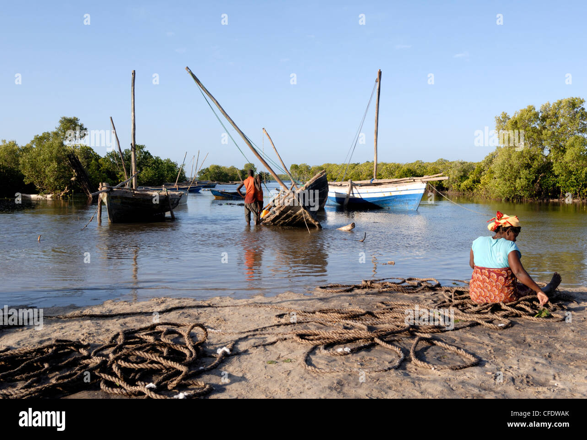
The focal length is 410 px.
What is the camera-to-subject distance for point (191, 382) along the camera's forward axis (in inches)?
137

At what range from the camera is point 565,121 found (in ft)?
129

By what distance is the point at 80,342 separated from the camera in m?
4.37

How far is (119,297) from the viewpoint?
7191mm

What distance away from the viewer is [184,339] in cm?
456

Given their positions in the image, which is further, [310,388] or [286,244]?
[286,244]

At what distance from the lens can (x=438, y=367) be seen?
149 inches

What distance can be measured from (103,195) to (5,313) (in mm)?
15464

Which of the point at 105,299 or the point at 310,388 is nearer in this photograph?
the point at 310,388

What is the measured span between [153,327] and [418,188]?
91.1ft

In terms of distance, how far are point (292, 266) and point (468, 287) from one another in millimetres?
4126

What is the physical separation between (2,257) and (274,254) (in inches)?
294

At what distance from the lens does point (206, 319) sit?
5486 mm

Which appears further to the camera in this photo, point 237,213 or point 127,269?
point 237,213

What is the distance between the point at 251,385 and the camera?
3506mm

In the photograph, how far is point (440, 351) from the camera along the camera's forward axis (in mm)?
4272

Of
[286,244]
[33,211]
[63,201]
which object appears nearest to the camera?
[286,244]

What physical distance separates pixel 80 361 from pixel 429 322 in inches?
154

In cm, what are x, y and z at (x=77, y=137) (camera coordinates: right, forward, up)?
(-3316, 6298, 1269)

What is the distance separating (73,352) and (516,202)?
4362 centimetres

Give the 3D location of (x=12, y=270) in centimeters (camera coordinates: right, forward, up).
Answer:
(-655, 956, -117)

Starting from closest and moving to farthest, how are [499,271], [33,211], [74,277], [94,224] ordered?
[499,271], [74,277], [94,224], [33,211]

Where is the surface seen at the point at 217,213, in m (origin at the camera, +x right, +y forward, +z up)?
(-5.65, 30.35, 0.49)
